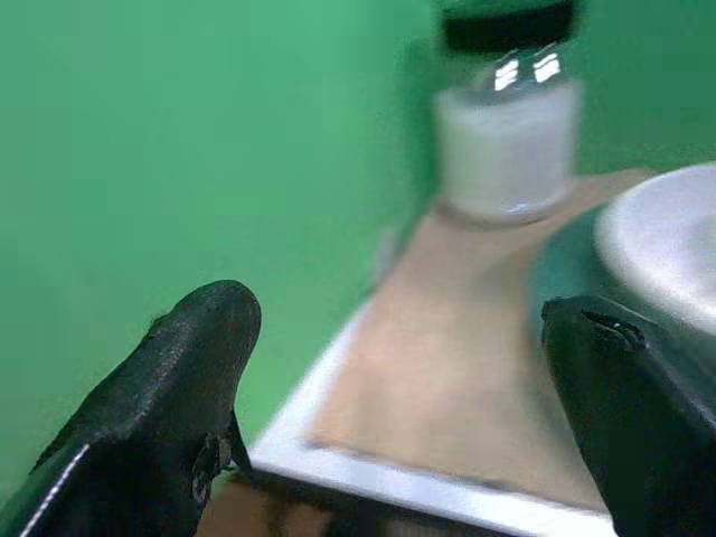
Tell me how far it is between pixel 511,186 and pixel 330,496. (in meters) 0.240 m
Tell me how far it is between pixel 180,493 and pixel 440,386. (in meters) 0.194 m
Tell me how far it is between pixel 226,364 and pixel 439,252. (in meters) 0.272 m
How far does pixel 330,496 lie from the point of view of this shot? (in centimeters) 21.4 cm
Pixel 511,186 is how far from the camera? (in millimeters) 333 mm
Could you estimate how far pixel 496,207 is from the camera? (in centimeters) 34.3 cm
